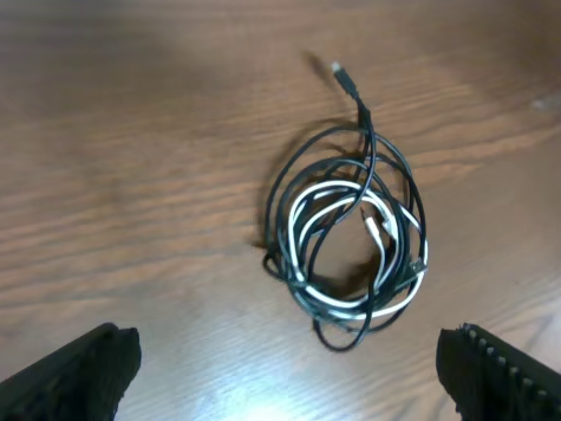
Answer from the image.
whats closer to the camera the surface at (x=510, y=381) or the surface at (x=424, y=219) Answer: the surface at (x=510, y=381)
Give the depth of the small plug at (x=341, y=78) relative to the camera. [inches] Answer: around 13.5 inches
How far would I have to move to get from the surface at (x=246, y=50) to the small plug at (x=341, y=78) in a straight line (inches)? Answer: around 3.5 inches
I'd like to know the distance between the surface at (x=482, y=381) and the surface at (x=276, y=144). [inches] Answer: around 10.8 inches
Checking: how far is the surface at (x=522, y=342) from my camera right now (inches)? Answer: around 15.5 inches
